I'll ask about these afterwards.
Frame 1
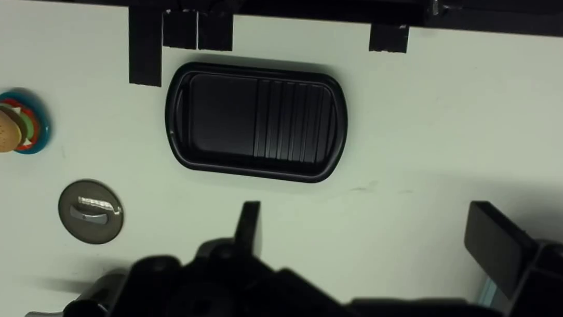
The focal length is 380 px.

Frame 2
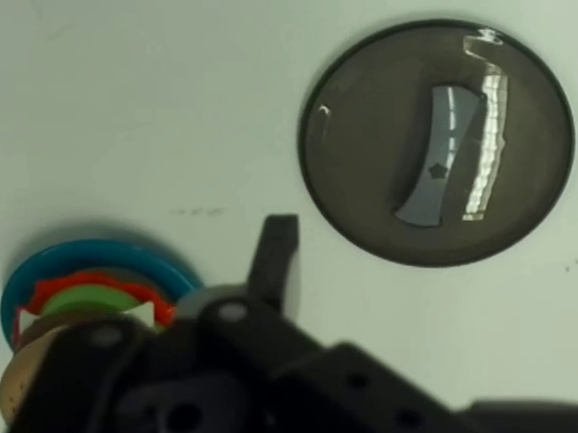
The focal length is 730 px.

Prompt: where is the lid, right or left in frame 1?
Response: left

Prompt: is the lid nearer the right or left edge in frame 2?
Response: right

